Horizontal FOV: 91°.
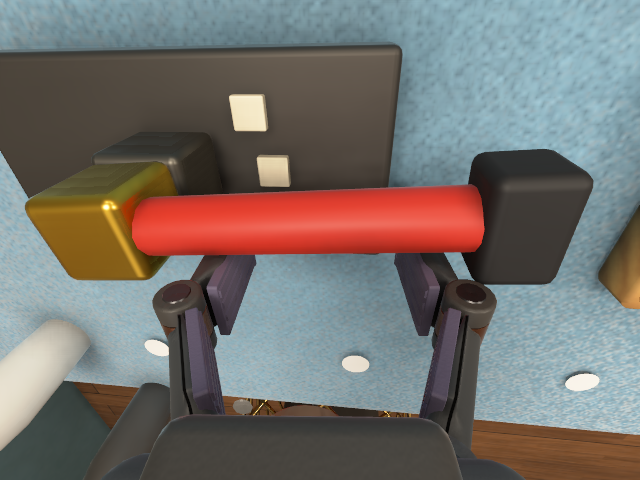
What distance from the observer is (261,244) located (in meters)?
0.104

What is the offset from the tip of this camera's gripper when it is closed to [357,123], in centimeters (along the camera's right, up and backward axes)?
(1.6, 6.1, -1.3)

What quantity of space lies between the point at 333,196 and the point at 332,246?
0.016m

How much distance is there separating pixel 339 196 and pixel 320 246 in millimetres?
17

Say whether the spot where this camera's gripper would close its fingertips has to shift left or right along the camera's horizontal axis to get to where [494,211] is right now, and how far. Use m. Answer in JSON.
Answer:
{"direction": "right", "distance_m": 0.046}

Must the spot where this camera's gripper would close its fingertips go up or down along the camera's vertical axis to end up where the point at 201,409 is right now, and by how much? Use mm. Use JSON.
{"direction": "down", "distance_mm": 34}

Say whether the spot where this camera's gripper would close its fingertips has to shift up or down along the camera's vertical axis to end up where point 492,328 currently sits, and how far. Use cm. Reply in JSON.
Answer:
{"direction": "down", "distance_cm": 6.6}

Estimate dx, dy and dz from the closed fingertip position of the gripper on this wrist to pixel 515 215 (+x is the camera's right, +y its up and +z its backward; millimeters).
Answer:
(52, 13, 50)

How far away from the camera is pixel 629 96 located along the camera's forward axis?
159 millimetres

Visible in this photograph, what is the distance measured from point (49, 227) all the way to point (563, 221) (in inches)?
6.24

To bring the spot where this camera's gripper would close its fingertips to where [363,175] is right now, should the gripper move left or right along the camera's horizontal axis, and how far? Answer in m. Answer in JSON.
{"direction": "right", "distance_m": 0.021}

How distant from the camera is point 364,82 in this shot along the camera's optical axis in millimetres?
139

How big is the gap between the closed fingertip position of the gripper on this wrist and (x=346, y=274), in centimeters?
11.2

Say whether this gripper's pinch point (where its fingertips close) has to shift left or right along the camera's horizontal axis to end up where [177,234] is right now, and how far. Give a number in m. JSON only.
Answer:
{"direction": "left", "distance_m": 0.049}

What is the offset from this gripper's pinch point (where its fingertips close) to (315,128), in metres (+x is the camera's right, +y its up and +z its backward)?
(-0.004, 0.060, -0.016)

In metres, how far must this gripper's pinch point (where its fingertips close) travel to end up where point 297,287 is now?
0.127

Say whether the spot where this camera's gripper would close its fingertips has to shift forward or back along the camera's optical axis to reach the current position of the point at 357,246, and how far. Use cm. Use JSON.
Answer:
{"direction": "back", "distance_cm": 3.6}

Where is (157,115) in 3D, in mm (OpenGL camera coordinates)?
(-81, 62, -157)

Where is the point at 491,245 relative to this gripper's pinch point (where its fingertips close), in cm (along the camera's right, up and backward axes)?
(4.9, 0.5, 4.4)

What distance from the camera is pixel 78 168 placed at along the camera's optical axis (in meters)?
0.179
